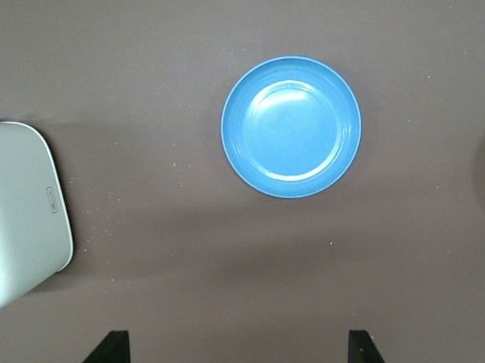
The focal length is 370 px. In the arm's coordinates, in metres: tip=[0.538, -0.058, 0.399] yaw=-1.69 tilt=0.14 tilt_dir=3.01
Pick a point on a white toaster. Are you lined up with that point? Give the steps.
White toaster: pixel (9, 196)
Going straight down, the gripper lands at: (256, 180)
Offset right in the picture ≈ -0.290 m
Offset up in the picture ≈ 0.009 m (as if seen from straight overhead; perspective puts the point's pixel below the landing spot)
Picture right, in the arm's axes = (cos(yaw), sin(yaw)) = (cos(-1.69), sin(-1.69)) = (-0.119, -0.993)
Picture up, in the arm's axes = (-sin(yaw), cos(yaw)) = (0.993, -0.119)
Move = offset right × picture right + offset up × picture up = -0.290 × (-0.119, -0.993) + 0.009 × (0.993, -0.119) = (0.043, 0.287) m
Goal = tip + move = (0.538, -0.058) + (0.043, 0.287) = (0.581, 0.229) m
Length of the move = √(0.043² + 0.287²) = 0.290 m
Lined up (within 0.02 m)? 0.290 ≥ 0.02, so no
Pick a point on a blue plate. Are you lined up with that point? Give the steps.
Blue plate: pixel (291, 130)
Going straight down, the gripper lands at: (256, 180)
Offset right in the picture ≈ 0.052 m
Offset up in the picture ≈ 0.072 m
Picture right, in the arm's axes = (cos(yaw), sin(yaw)) = (cos(-1.69), sin(-1.69)) = (-0.119, -0.993)
Picture up, in the arm's axes = (-sin(yaw), cos(yaw)) = (0.993, -0.119)
Move = offset right × picture right + offset up × picture up = 0.052 × (-0.119, -0.993) + 0.072 × (0.993, -0.119) = (0.065, -0.060) m
Goal = tip + move = (0.538, -0.058) + (0.065, -0.060) = (0.603, -0.118) m
Length of the move = √(0.065² + (-0.060)²) = 0.088 m
Lined up (within 0.02 m)? 0.088 ≥ 0.02, so no
